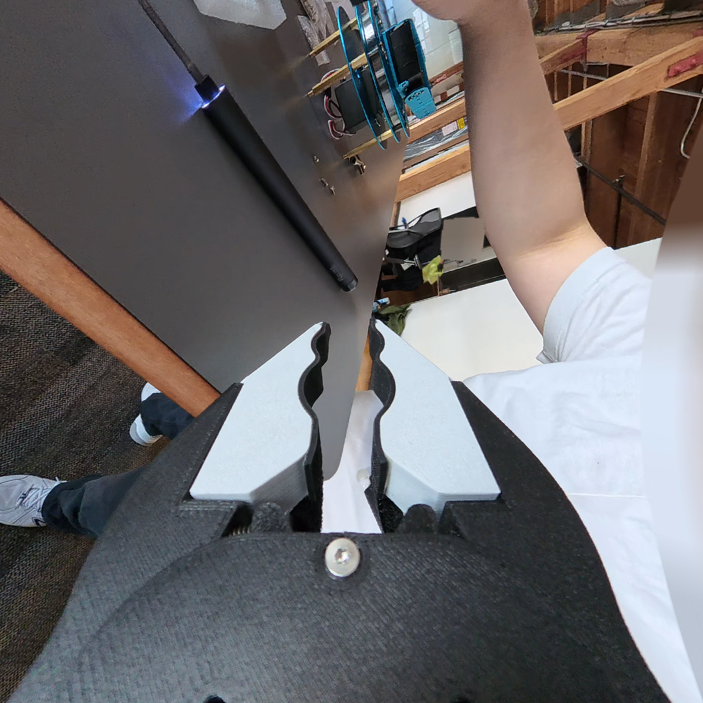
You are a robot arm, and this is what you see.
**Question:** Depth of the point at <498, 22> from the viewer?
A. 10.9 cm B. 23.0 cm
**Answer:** B

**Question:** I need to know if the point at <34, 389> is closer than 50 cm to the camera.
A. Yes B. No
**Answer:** B

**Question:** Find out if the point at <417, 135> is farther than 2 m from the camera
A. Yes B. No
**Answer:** A

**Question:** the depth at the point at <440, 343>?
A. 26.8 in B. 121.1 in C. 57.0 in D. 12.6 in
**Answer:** B

